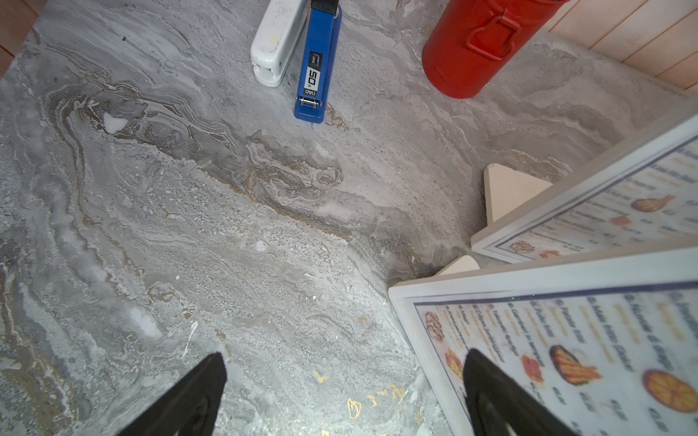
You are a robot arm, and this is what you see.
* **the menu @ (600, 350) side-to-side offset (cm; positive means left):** -10.7
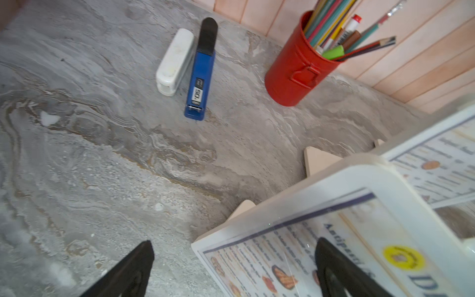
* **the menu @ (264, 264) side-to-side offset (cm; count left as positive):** -2.6
